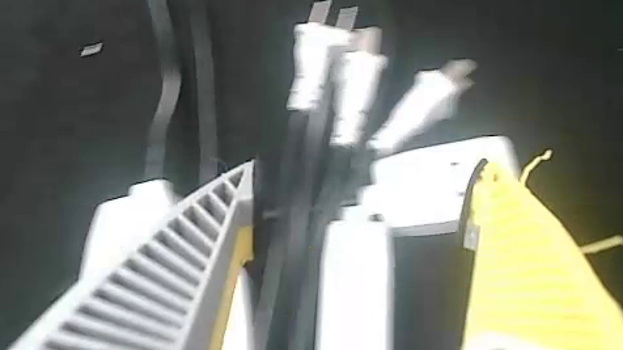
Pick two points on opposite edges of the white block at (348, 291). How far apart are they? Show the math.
True size ~ 2.6 cm
Endpoints: (318, 291), (392, 292)
Size in the image = sqrt((392 - 318)**2 + (292 - 291)**2) = 74 px
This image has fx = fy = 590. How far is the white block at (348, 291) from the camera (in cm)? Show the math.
Depth = focal length * true size / size in the image = 590 * 2.6 / 74 = 20.7 cm
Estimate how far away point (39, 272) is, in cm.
25.3
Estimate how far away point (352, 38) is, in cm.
26.9
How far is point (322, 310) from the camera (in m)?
0.202
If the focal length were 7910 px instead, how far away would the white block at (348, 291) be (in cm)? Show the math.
Depth = focal length * true size / size in the image = 7910 * 2.6 / 74 = 277.9 cm
